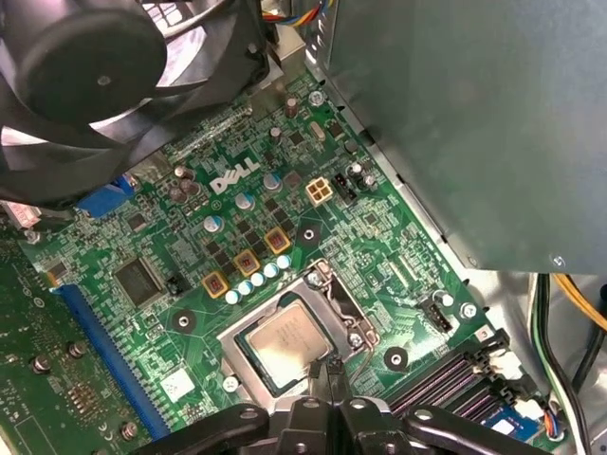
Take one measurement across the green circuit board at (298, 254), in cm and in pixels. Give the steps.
Physical span ≈ 15.9 cm
Edges: (132, 368), (395, 189)
Span in pixels = √((395 - 132)² + (368 - 189)²) = 318 px
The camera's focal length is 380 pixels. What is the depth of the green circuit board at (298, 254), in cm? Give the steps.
Distance = focal length × physical span / span in pixels = 380 × 15.9 / 318 = 19.0 cm
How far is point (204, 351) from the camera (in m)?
0.18
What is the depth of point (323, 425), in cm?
9.6
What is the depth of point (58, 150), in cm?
12.5
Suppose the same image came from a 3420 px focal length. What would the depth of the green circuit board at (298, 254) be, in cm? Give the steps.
Distance = focal length × physical span / span in pixels = 3420 × 15.9 / 318 = 171.0 cm
